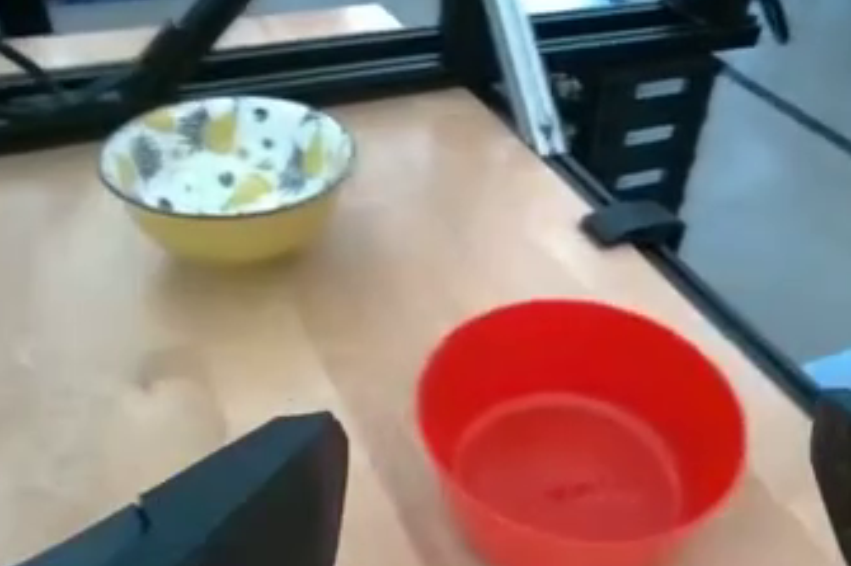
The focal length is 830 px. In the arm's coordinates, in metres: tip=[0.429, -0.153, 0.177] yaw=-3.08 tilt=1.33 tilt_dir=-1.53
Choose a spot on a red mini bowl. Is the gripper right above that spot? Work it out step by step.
Red mini bowl: pixel (580, 435)
Spot straight below the gripper: below the image
Offset right in the image ≈ 0.037 m
Offset up in the image ≈ 0.165 m
Image right, in the arm's axes = (cos(yaw), sin(yaw)) = (cos(-3.08), sin(-3.08)) = (-0.998, -0.062)
Image up, in the arm's axes = (-sin(yaw), cos(yaw)) = (0.062, -0.998)
Move = offset right * image right + offset up * image up = 0.037 * (-0.998, -0.062) + 0.165 * (0.062, -0.998) = (-0.027, -0.167) m
Target = tip + move = (0.429, -0.153) + (-0.027, -0.167) = (0.402, -0.320) m
Length of the move = sqrt((-0.027)^2 + (-0.167)^2) = 0.169 m
Lined up (within 0.02 m)? 0.169 >= 0.02, so no
